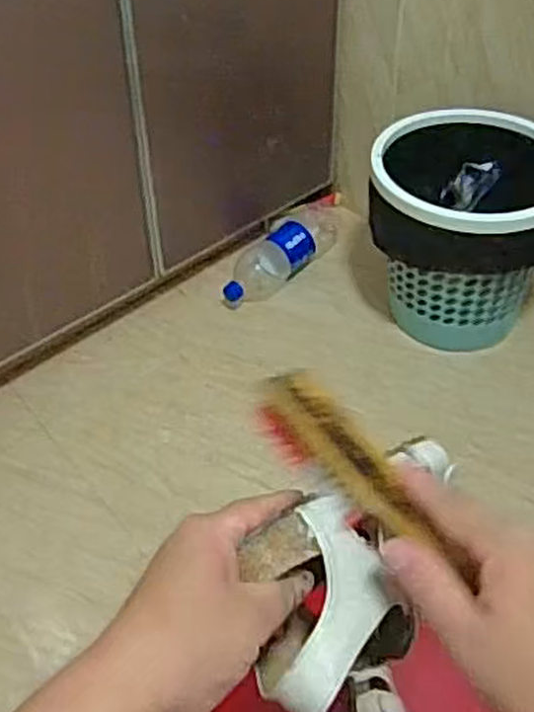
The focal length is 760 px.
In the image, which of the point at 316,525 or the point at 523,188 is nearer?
the point at 316,525

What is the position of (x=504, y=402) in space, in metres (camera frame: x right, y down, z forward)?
(0.324, 0.053, 1.065)

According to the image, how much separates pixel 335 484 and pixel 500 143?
2.546 ft

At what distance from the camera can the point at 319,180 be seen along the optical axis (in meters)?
1.258

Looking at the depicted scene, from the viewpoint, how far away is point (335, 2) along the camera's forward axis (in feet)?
3.474

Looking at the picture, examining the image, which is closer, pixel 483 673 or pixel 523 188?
pixel 483 673

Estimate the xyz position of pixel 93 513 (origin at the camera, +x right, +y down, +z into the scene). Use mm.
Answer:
(-215, 182, 997)

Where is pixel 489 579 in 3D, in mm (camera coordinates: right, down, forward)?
(97, 93, 358)

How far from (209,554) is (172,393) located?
741 millimetres

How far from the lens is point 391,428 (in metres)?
1.034

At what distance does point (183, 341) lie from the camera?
115.1cm

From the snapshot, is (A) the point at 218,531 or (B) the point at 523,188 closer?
(A) the point at 218,531

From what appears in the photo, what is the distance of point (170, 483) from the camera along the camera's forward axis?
102.0 centimetres

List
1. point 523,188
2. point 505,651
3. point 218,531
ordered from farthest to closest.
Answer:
point 523,188
point 218,531
point 505,651

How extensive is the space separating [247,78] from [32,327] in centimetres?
48.0

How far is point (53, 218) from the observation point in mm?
994

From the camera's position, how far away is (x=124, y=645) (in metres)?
0.344

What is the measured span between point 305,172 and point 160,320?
0.347 meters

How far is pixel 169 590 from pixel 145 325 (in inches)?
32.65

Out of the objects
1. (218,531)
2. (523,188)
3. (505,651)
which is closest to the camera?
(505,651)

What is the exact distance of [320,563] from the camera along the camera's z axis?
1.338ft

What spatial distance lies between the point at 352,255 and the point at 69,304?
1.506 feet

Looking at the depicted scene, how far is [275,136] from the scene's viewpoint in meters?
1.176
